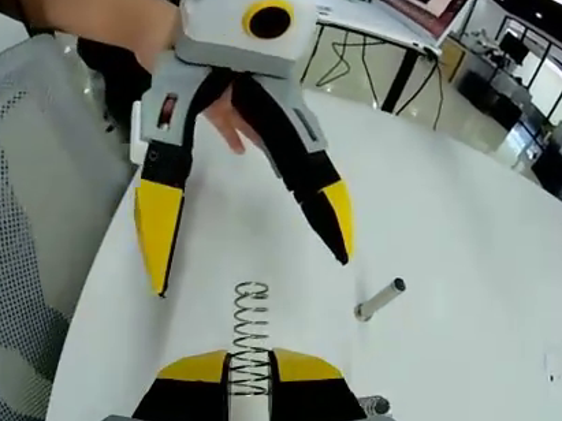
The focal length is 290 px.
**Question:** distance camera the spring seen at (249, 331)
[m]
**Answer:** 0.199

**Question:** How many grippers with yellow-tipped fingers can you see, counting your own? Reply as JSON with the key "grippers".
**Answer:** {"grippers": 2}

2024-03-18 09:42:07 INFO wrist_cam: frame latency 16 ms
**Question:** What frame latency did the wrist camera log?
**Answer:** The wrist camera logged a frame latency of 16 ms.

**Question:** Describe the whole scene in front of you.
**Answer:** A white table with a curved edge fills much of the view, with a coiled metal spring and a short metal pin on it or just above it. A hand-held device with black and yellow fingers reaches in from the top, and a grey mesh chair is on the left. Behind the table are cables, another table and a room with a shiny floor.

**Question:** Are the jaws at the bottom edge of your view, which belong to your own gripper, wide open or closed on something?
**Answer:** Closed on something

